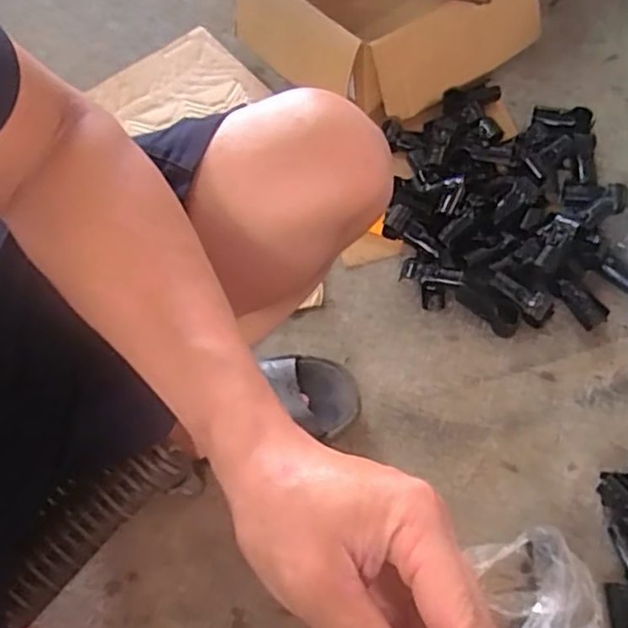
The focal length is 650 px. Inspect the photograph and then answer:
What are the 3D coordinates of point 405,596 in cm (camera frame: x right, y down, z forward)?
(4.3, 12.8, 31.7)

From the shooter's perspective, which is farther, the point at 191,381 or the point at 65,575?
the point at 65,575

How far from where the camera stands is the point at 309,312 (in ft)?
2.692

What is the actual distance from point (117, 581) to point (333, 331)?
346 mm

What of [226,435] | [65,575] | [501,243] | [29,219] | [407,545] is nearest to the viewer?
[407,545]

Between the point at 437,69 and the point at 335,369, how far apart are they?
1.631ft

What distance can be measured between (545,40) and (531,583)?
773 millimetres

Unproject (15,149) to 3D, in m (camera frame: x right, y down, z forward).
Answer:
(-0.173, -0.097, 0.384)

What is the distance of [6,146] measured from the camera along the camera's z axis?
38.2 cm

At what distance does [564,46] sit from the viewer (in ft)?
3.187

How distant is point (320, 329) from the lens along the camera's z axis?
31.87 inches

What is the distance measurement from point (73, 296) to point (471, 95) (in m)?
0.687

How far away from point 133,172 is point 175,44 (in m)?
0.768

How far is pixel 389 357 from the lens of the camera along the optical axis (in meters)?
0.785

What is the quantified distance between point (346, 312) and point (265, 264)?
376mm

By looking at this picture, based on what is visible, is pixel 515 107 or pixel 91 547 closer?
pixel 91 547

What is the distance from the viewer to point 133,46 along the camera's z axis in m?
1.087

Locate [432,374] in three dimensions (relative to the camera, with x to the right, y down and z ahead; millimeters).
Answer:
(140, 69, 773)

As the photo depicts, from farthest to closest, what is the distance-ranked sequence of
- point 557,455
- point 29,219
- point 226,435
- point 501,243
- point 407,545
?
point 501,243 → point 557,455 → point 29,219 → point 226,435 → point 407,545

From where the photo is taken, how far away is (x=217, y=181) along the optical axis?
1.413 ft

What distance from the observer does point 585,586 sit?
2.159 feet

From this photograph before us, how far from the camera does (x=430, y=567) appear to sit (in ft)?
0.906

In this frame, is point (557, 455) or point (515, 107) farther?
point (515, 107)
